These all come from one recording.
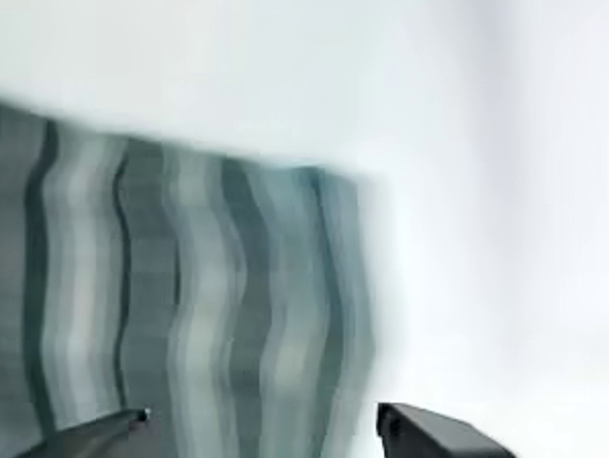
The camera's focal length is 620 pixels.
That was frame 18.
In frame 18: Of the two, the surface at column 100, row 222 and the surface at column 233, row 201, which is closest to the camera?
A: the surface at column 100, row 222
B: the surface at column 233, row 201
A: the surface at column 100, row 222
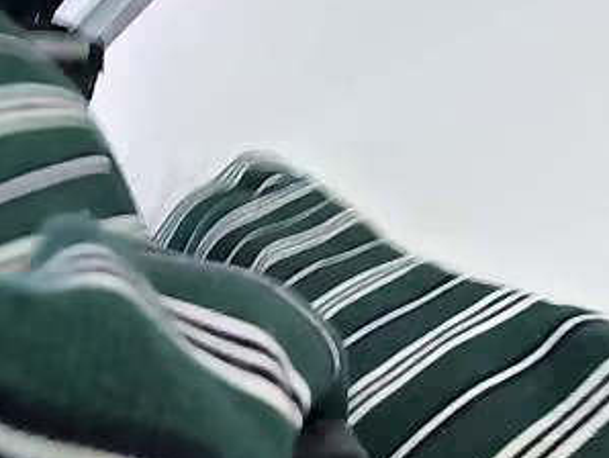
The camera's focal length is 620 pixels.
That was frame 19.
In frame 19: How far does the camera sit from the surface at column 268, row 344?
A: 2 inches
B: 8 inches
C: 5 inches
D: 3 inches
D: 3 inches
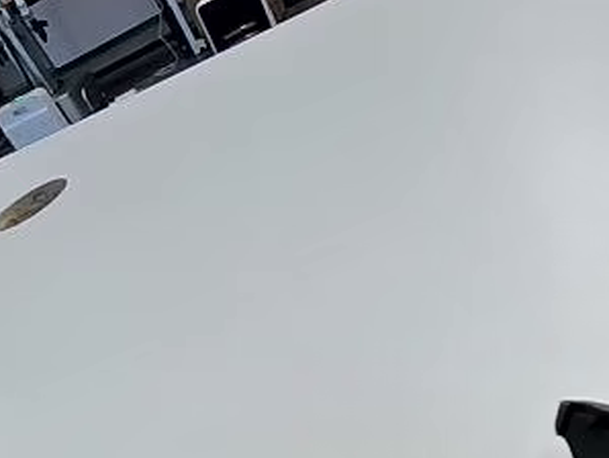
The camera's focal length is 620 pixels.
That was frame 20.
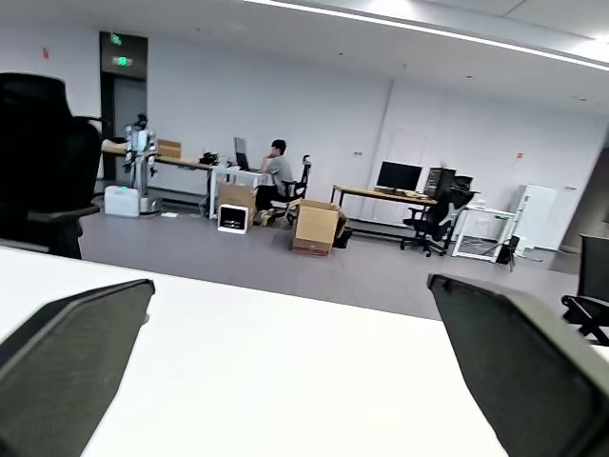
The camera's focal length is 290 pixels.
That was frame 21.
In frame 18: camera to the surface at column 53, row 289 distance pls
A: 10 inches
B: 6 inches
B: 6 inches
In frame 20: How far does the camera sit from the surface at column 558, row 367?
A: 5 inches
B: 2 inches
A: 5 inches
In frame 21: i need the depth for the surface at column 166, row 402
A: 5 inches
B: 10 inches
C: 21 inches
B: 10 inches
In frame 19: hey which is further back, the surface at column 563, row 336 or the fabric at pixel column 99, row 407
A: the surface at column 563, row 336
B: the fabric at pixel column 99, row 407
A: the surface at column 563, row 336
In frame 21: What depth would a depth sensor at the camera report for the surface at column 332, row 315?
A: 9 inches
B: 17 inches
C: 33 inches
B: 17 inches
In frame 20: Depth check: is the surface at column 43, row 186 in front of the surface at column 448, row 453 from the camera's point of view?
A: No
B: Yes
A: No
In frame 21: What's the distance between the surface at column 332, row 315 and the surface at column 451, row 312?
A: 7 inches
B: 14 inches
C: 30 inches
B: 14 inches
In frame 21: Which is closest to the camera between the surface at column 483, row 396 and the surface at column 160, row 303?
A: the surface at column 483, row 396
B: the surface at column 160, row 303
A: the surface at column 483, row 396
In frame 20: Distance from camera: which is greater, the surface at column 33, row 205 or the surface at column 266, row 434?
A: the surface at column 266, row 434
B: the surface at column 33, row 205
B: the surface at column 33, row 205
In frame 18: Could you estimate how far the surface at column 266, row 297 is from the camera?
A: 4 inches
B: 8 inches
B: 8 inches
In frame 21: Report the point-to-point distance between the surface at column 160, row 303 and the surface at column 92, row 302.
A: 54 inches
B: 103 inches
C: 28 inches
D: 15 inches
D: 15 inches
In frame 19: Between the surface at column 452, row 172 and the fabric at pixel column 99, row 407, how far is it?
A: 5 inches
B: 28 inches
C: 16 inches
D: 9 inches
D: 9 inches
